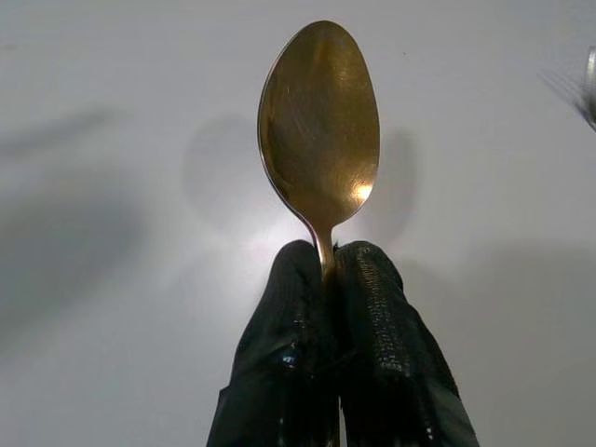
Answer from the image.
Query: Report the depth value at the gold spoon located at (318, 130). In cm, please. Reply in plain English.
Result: It's 11.4 cm away.
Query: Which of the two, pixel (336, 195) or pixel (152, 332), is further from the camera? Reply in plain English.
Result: I'd go with pixel (152, 332).
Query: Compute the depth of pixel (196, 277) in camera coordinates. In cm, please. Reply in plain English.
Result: 15.6 cm or so.
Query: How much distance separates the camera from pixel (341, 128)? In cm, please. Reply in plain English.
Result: Looks like 11.7 cm.
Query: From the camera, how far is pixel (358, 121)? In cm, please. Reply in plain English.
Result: The camera is 12.0 cm from pixel (358, 121).
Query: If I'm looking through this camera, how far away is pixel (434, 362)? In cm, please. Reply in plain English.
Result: Around 6.1 cm.
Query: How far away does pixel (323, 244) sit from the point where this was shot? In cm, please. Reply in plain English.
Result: About 10.6 cm.
